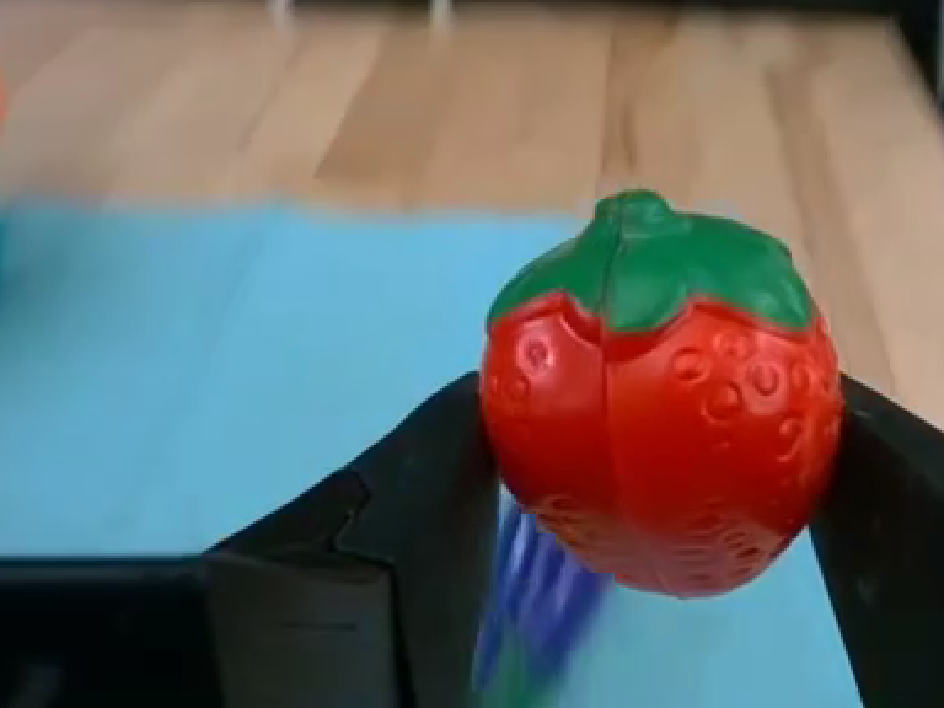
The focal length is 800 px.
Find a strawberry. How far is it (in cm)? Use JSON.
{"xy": [660, 397], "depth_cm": 7.8}
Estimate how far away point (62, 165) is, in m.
0.391
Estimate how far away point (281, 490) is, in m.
0.258
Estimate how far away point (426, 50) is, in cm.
48.8
